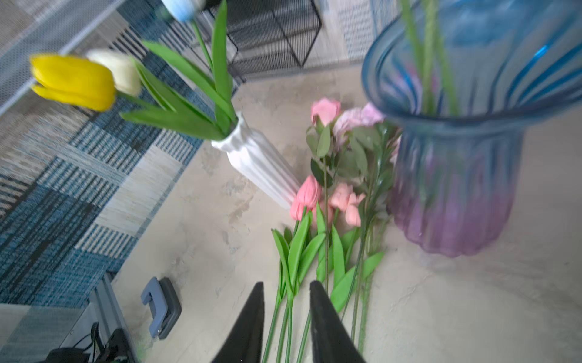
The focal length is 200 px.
Question: Does a band rising from the image's bottom edge touch the white ribbed vase before it touches the yellow tulip near (77,82)?
Answer: yes

Question: If the photo is revealed on screen with an upward wipe, which of the white ribbed vase or the white tulip near (116,61) shows up first?
Answer: the white ribbed vase

Question: In a camera coordinate system whose z axis points into the scene, would the white ribbed vase sit at a lower z than the white tulip near (116,61)?
Answer: no

Question: Suppose someone exchanges the positions of the white ribbed vase and the yellow tulip near (77,82); where would the yellow tulip near (77,82) sit relative to the white ribbed vase in the photo, right or left?
Answer: right

Question: With zero at the image's left edge, would a horizontal ruler reading at the white ribbed vase exceed one at the yellow tulip near (77,82)?
Answer: yes

Question: To close the horizontal gap between the white tulip near (116,61) and the gripper by moving only the white tulip near (116,61), should it be shifted left or right?
Answer: right

